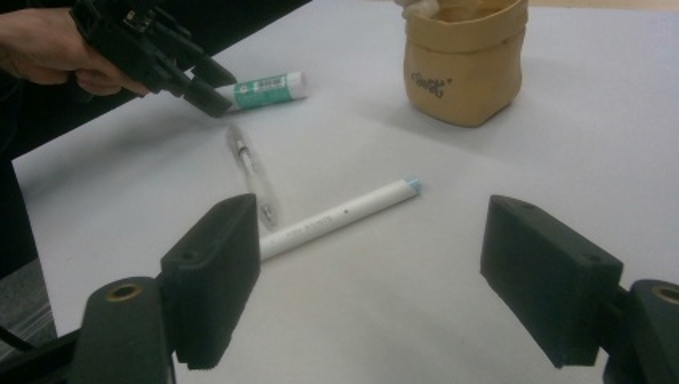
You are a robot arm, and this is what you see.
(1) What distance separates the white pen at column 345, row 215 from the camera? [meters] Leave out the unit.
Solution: 0.209
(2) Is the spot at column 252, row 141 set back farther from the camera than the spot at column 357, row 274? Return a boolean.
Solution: true
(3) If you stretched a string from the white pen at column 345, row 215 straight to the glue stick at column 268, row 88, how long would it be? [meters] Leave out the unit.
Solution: 0.189
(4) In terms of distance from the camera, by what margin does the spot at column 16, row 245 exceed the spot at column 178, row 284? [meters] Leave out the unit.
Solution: 1.186
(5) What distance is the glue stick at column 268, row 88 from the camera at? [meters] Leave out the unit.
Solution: 0.341
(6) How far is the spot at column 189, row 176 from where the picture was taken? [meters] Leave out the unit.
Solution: 0.298
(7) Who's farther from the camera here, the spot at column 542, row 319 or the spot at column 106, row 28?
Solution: spot at column 106, row 28
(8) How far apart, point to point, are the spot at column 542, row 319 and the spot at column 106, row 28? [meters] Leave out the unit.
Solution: 0.335
